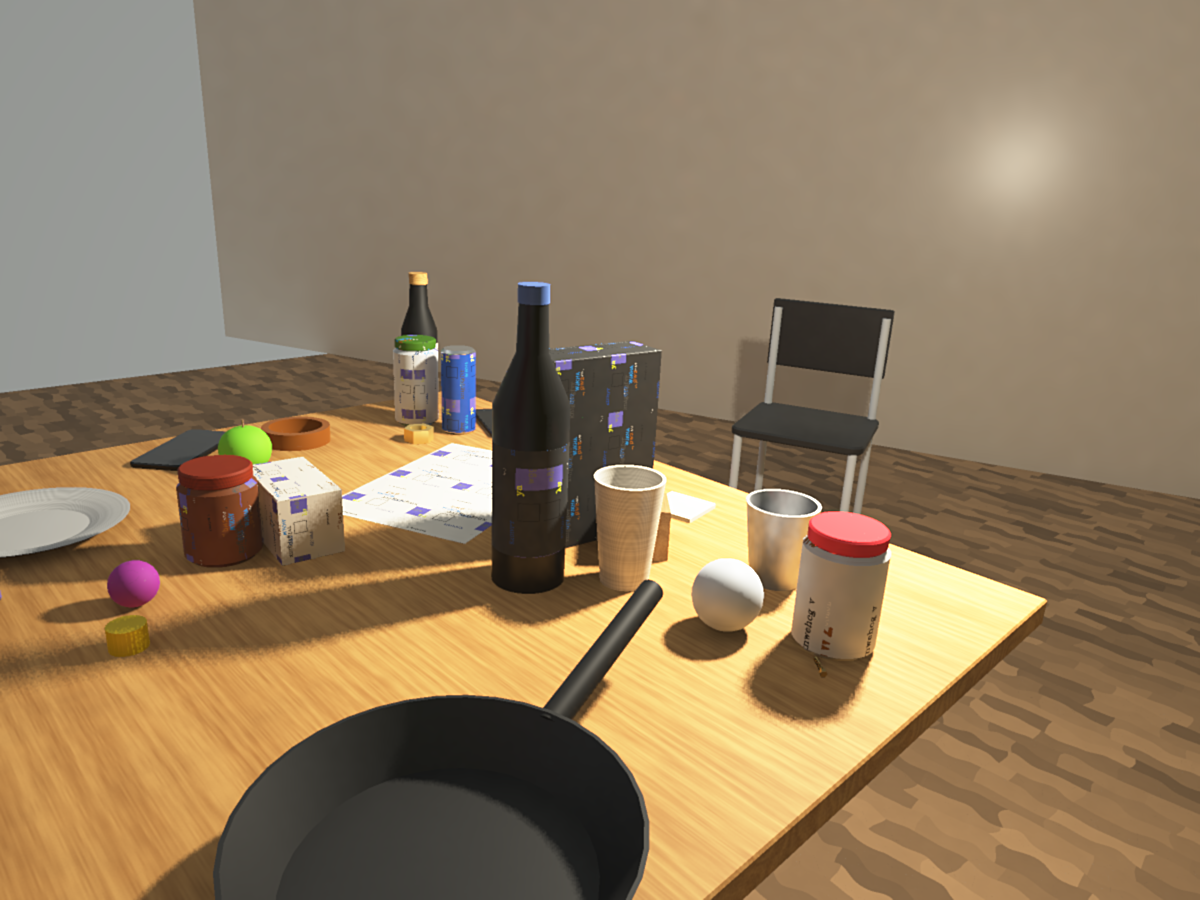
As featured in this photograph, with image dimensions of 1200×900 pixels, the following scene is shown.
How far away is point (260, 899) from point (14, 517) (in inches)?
27.36

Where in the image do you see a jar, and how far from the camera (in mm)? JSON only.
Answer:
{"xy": [219, 510], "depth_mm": 831}

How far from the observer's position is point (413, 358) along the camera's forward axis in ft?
4.273

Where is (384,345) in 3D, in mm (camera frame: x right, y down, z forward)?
(-1413, -685, 5470)

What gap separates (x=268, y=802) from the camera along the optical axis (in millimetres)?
502

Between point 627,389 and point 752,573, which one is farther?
point 627,389

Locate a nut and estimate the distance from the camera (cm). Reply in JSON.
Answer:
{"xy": [418, 434], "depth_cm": 125.6}

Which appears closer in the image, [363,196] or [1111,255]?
[1111,255]

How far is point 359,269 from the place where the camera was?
5392 mm

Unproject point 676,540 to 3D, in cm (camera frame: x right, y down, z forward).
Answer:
(8.9, 10.5, 97.1)

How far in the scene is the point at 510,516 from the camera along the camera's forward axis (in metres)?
0.809

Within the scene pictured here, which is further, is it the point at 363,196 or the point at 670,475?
the point at 363,196

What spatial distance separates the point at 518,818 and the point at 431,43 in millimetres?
4999

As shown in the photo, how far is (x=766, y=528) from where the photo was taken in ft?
2.749

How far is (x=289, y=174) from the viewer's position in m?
5.432

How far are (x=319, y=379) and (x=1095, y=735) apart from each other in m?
4.299

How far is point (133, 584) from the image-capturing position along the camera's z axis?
75.3 centimetres

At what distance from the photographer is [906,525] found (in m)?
3.264

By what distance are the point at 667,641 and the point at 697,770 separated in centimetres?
17.2
